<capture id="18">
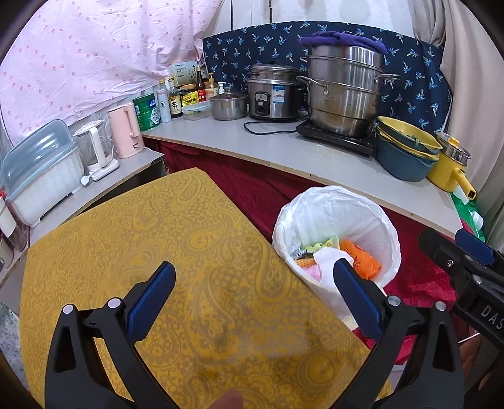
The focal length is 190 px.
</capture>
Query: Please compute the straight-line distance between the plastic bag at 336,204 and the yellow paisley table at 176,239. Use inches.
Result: My estimate is 14.2 inches.
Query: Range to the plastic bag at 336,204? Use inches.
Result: Close to 16.9 inches.
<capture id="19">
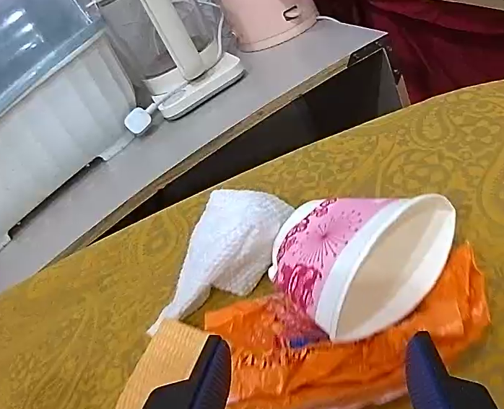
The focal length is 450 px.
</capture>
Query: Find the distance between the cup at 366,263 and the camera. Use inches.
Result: Looks like 7.4 inches.
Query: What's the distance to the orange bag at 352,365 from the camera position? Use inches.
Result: I'd say 7.3 inches.
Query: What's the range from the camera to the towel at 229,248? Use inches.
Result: Its depth is about 10.0 inches.
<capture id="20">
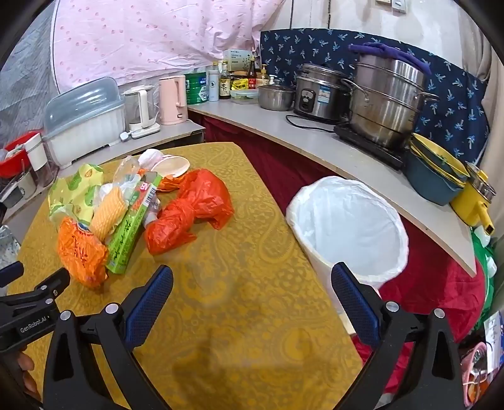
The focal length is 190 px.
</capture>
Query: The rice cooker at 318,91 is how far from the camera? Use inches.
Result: It's 26.7 inches away.
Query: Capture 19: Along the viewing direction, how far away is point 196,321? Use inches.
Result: 11.1 inches or so.
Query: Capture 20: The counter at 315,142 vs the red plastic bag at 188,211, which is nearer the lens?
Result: Should be the red plastic bag.
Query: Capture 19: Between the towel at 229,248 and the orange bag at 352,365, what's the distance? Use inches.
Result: About 3.9 inches apart.
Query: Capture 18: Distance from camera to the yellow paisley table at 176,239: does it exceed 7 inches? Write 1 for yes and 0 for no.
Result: 1
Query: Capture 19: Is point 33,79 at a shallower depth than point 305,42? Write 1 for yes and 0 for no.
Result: 1
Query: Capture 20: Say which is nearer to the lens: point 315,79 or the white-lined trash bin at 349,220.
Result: It looks like the white-lined trash bin at 349,220 is nearer.
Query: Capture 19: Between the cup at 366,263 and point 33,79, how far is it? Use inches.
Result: Looks like 20.5 inches.
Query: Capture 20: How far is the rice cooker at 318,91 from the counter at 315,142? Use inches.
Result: About 12.3 inches.
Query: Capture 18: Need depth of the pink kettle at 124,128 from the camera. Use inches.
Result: The depth is 26.1 inches.
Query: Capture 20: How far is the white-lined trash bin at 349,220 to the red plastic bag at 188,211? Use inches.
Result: Just about 15.1 inches.
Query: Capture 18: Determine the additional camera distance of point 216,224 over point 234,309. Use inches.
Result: 5.3 inches, approximately.
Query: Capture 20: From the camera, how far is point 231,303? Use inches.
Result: Roughly 9.1 inches.
